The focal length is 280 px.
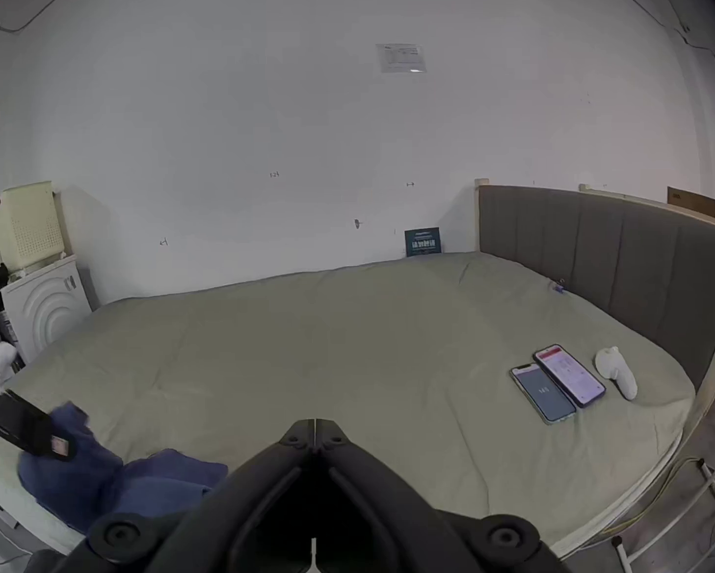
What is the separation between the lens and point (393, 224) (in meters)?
1.291

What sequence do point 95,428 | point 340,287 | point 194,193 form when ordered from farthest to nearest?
point 194,193
point 340,287
point 95,428

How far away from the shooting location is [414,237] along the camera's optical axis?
4.327 feet

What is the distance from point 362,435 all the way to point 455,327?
1.195ft

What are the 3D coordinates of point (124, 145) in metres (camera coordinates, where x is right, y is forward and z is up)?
(-1.150, 0.966, 0.754)

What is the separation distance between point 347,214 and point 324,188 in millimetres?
159

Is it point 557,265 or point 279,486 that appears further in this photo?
point 557,265

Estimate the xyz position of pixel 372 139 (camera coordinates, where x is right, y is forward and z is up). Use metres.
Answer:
(0.082, 1.155, 0.658)

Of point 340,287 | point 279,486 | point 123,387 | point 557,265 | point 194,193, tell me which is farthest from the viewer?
point 194,193

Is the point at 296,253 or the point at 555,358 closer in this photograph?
the point at 555,358

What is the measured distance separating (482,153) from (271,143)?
3.306ft

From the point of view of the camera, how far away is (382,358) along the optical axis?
22.02 inches

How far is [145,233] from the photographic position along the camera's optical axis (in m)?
1.135

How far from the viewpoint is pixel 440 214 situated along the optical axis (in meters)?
1.301

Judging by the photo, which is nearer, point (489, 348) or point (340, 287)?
point (489, 348)

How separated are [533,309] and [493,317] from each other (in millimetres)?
120

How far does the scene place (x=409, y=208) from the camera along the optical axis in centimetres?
127.3

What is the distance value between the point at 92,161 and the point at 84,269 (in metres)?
0.654

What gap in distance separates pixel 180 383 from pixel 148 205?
3.568ft

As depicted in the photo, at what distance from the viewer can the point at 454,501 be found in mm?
265

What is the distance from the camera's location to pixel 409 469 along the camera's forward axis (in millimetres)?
318

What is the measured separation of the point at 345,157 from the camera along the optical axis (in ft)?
3.833

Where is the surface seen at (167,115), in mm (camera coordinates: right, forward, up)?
(-874, 965, 850)
